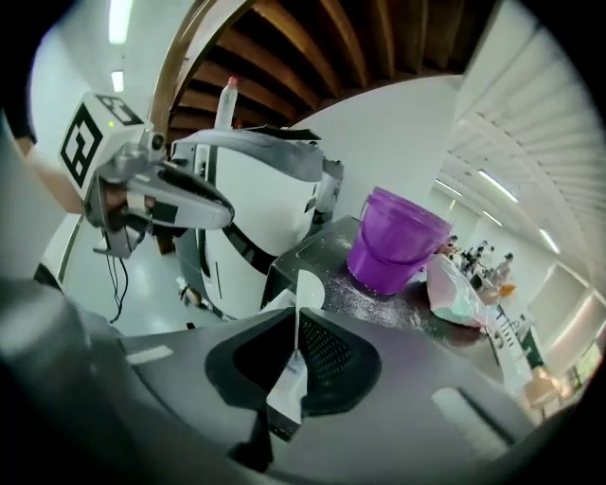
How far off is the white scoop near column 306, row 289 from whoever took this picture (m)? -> ~0.126 m
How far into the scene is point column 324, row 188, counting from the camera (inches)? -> ~41.1 in
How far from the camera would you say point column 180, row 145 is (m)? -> ~0.405 m
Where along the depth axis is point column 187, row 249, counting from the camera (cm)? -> ~58.0 cm
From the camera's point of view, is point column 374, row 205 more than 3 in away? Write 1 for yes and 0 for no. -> 1
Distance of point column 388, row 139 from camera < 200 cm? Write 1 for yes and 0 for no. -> 1
